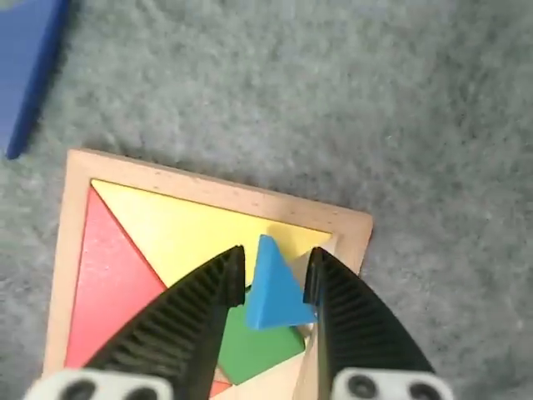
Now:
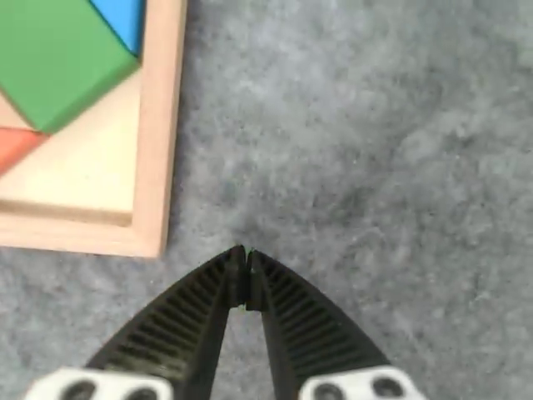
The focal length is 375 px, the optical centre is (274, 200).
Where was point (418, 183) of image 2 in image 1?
out of view
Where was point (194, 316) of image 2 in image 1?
on the gripper
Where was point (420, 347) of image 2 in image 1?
out of view
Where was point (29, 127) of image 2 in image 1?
[228, 382]
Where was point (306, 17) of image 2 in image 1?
[426, 313]
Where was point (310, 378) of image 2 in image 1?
on the gripper
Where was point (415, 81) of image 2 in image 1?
[498, 362]
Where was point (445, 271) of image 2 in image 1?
out of view
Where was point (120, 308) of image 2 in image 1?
out of view
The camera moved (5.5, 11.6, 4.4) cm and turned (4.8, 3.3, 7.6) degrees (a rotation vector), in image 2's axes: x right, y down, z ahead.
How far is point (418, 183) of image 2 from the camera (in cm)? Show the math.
In image 1: out of view, so can't triangulate
Depth ≈ 13.3 cm
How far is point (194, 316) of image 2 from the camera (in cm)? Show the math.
In image 1: it moves with the camera, so can't triangulate
Depth ≈ 9.5 cm
